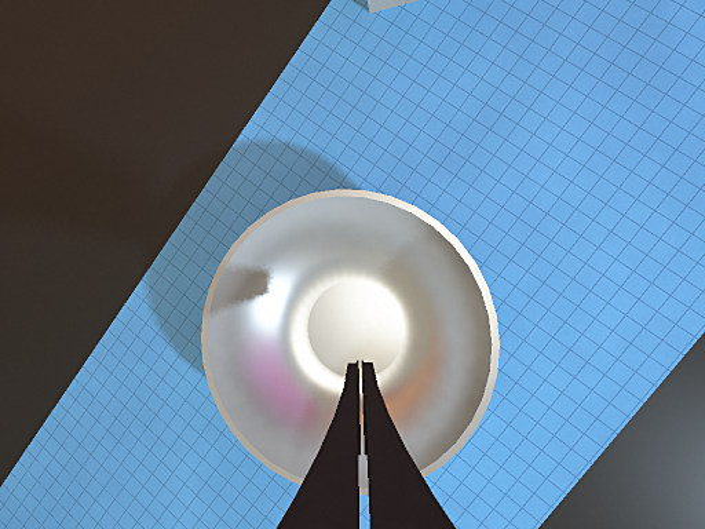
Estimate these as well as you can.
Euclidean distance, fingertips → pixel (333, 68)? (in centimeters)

Roughly 16.4cm.

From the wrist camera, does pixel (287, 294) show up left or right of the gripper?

Left.

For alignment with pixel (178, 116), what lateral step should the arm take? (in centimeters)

10.7cm to the left.

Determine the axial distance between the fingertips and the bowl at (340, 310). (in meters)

Roughly 0.058m.

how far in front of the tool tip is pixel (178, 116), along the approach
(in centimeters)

Roughly 12.0cm.

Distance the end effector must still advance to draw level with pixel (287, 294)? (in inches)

Roughly 2.5in.

